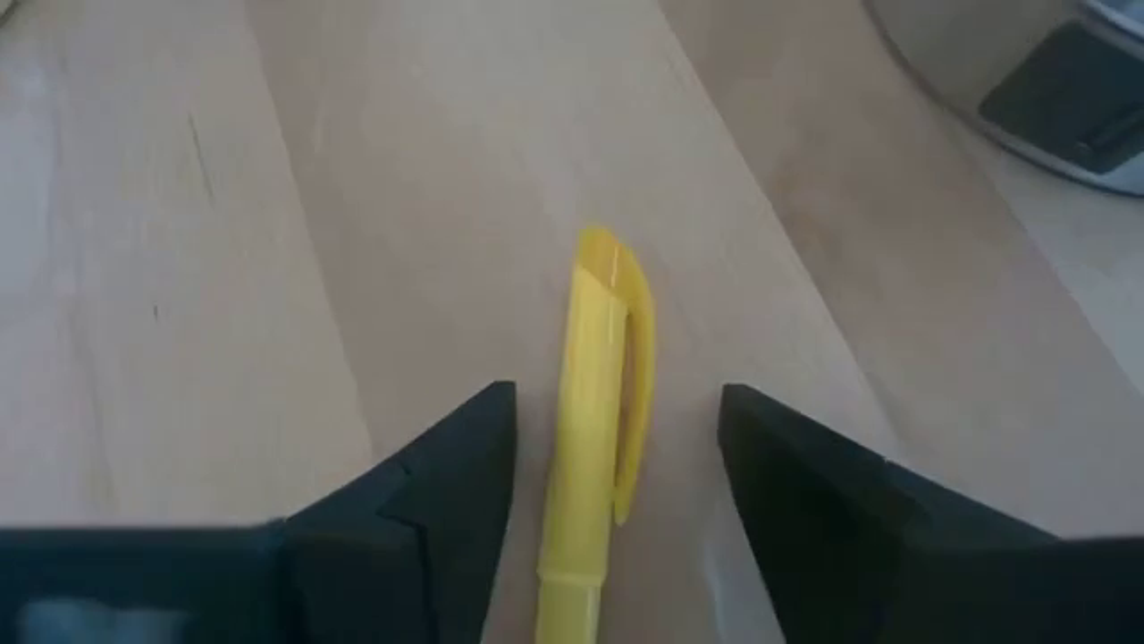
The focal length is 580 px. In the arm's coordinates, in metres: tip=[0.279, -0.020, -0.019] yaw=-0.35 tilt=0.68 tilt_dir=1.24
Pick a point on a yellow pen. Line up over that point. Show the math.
Yellow pen: pixel (599, 446)
Spot straight below the gripper: (632, 419)
Offset right in the image ≈ -0.006 m
Offset up in the image ≈ -0.007 m
Image right, in the arm's axes = (cos(yaw), sin(yaw)) = (cos(-0.35), sin(-0.35)) = (0.939, -0.343)
Image up, in the arm's axes = (-sin(yaw), cos(yaw)) = (0.343, 0.939)
Move = offset right · image right + offset up · image up = -0.006 · (0.939, -0.343) + (-0.007) · (0.343, 0.939) = (-0.008, -0.005) m
Target = tip + move = (0.279, -0.020) + (-0.008, -0.005) = (0.271, -0.025) m
Distance to move = √((-0.008)² + (-0.005)²) = 0.009 m
Lined up before the move (within 0.02 m)? 0.009 < 0.02, so yes
